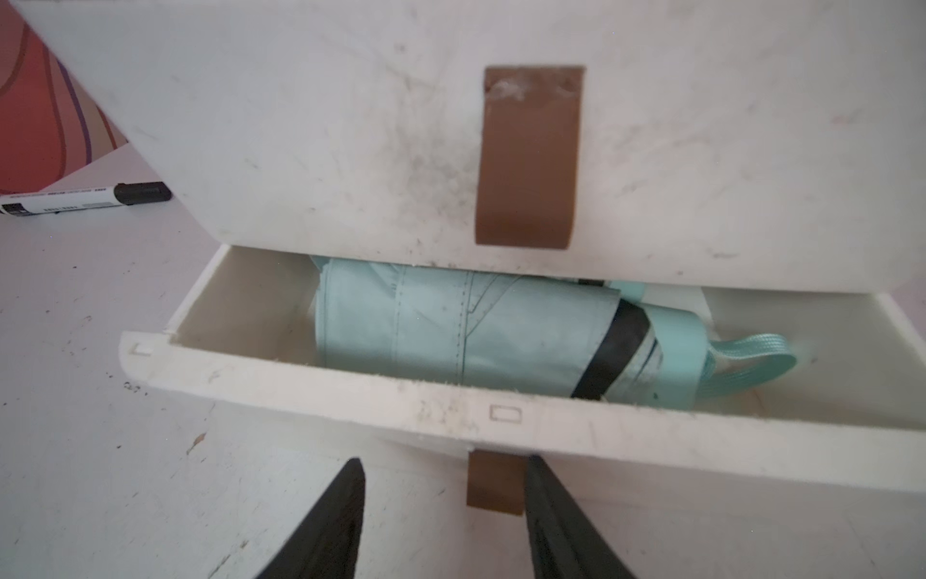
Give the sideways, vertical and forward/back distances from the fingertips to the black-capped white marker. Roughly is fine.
27cm left, 3cm up, 22cm forward

